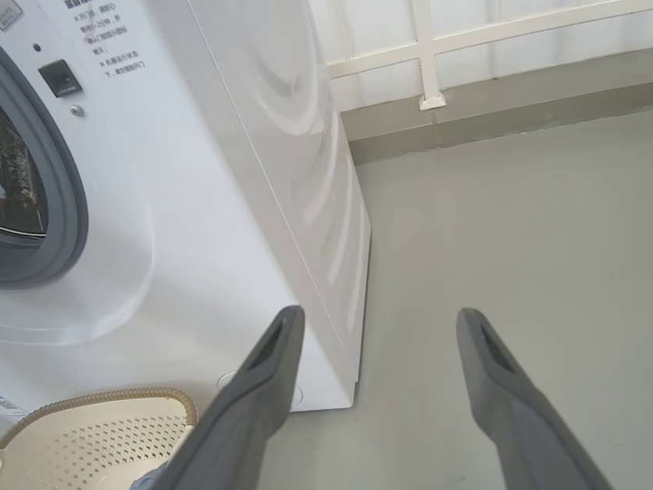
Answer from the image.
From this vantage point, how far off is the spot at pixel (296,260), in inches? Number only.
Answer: 14.8
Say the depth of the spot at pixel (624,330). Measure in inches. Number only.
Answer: 17.7
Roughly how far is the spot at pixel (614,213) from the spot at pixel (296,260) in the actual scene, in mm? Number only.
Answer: 563
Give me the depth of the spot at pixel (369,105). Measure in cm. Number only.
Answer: 108.1
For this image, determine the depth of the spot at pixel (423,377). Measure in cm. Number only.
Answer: 49.8
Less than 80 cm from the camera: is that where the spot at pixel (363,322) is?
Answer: Yes.
